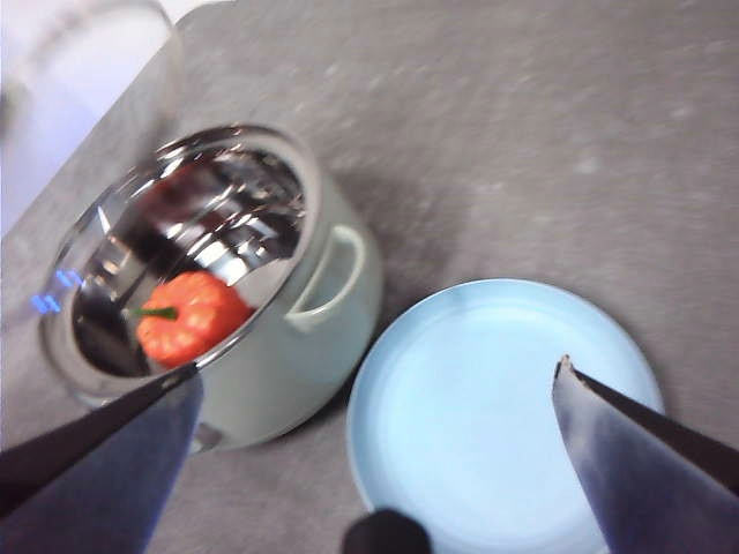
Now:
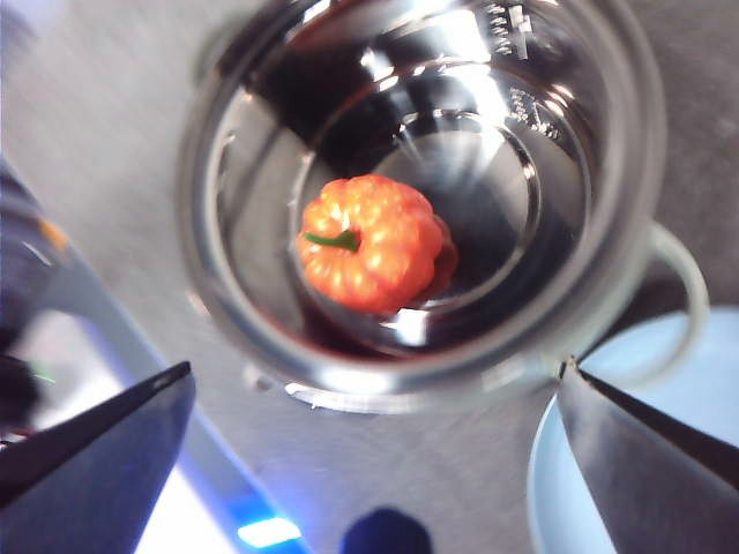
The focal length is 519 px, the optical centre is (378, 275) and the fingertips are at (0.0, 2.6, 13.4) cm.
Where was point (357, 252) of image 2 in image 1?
[177, 318]
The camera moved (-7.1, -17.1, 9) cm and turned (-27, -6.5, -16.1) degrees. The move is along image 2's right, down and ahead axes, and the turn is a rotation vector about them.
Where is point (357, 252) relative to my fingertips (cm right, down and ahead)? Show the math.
In image 1: (177, 318)
Lens distortion: small
Without the rotation = (177, 318) rotated by (27, 6.5, 16.1) degrees = (258, 13)
Parallax in y = 13 - 252 = -239 px
Pixels from centre = 13 - 275 = -262 px
Depth = (focal length * move down - pixels from centre * move ahead) / parallax = (519 * (-17.1) - (-262) * 9) / (-239) = (-8874.9 - (-2358)) / (-239) = -6516.9 / (-239) = 27.3 cm
Right of the camera = (x - centre x) * depth / focal length = (357 - 378) * 27.3 / 519 = -1.1 cm
Down from the camera = (y - centre y) * depth / focal length = (252 - 275) * 27.3 / 519 = -1.2 cm
Offset = (right, down, depth) - fingertips = (-1.1, -1.2, 27.3) - (0.0, 2.6, 13.4) = (-1.1, -3.8, 13.9) cm
Between the fingers? no
